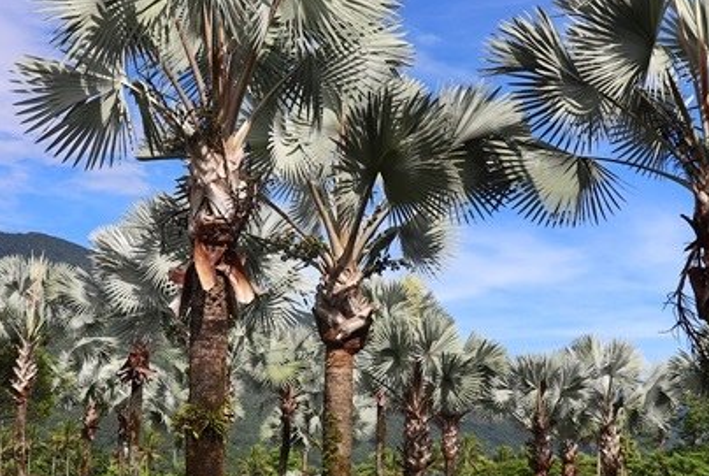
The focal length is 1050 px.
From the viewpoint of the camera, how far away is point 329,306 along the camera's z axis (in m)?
17.0

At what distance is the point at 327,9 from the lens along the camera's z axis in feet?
44.2

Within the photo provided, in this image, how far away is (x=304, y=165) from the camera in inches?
679

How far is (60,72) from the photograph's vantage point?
14.3m

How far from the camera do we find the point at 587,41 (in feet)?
46.5

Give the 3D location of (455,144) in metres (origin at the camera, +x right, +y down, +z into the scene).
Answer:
(1.63, -1.51, 16.96)

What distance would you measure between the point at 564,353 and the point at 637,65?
23239 mm

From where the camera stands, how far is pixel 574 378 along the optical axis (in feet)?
119

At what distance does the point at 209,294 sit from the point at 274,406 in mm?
48547

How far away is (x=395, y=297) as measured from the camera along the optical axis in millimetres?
32114

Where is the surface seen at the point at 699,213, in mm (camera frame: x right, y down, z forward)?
(4416, -321, 13527)

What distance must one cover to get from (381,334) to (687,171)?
19025 mm

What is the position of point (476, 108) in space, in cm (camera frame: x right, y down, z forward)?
(196, -210, 1685)

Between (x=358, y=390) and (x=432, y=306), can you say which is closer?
(x=432, y=306)

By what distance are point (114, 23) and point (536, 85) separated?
6.08 meters

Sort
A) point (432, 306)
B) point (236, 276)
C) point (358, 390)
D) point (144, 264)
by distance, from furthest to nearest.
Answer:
point (358, 390) > point (432, 306) > point (144, 264) > point (236, 276)

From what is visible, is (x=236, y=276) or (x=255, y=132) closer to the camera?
(x=236, y=276)

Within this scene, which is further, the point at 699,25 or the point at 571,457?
the point at 571,457

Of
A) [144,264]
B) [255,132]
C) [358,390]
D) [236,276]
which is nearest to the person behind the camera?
[236,276]

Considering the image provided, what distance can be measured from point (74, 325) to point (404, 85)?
87.0ft

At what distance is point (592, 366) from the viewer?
3851 cm

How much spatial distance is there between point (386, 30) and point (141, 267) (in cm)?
1159

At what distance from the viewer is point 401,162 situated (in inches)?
654
